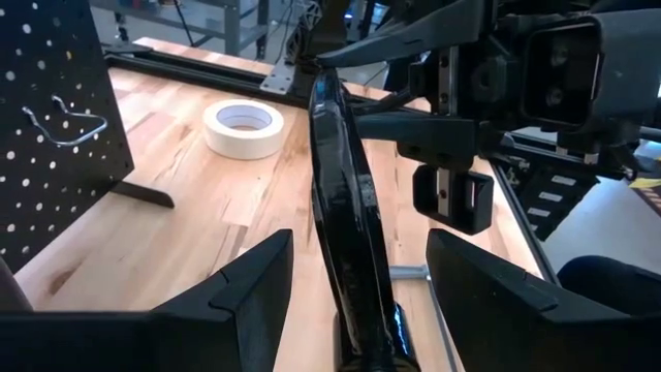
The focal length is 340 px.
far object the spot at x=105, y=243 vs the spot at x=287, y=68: The spot at x=287, y=68
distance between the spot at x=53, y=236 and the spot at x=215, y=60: 53.7 cm
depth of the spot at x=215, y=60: 72.8 cm
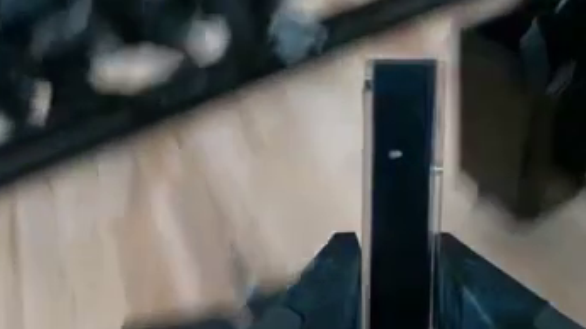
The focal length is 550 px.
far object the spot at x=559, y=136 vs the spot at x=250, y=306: The spot at x=250, y=306
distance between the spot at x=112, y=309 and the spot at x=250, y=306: 13.4 cm
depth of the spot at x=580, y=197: 46.0 cm
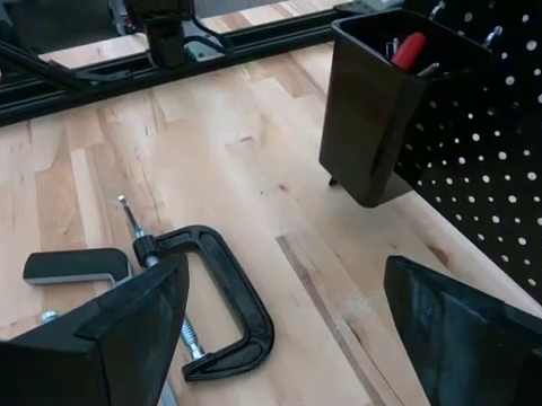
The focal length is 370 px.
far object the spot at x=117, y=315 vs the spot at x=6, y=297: The spot at x=6, y=297
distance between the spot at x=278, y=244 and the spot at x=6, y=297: 26.1 cm
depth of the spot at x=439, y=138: 34.2 cm
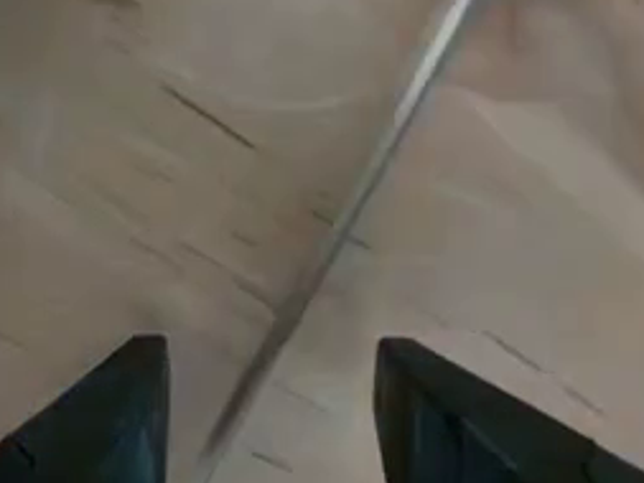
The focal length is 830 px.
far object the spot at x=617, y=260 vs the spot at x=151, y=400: The spot at x=617, y=260
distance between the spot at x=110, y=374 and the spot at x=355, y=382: 4.1 cm
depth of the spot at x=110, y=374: 8.7 cm
